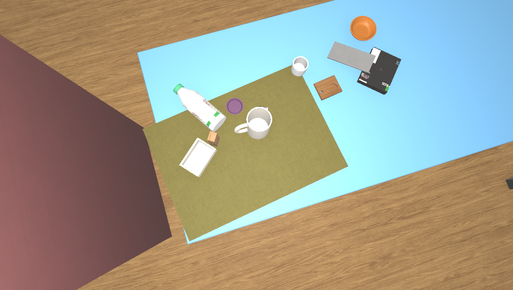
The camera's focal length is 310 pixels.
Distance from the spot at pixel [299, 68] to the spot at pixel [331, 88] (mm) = 114
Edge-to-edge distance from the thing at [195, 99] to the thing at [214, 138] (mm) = 8
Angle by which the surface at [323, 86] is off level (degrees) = 0
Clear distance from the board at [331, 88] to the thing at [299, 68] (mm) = 43
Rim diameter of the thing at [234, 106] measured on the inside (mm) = 45
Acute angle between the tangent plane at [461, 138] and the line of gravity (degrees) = 90
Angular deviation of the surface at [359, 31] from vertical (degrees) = 90
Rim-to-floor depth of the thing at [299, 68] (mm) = 38
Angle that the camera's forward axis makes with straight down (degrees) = 9
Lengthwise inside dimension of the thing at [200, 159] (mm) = 82
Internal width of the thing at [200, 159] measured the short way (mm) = 52
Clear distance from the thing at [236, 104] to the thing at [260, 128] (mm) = 35
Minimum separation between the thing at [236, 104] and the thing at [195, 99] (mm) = 22
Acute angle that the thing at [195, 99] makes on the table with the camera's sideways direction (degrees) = 41
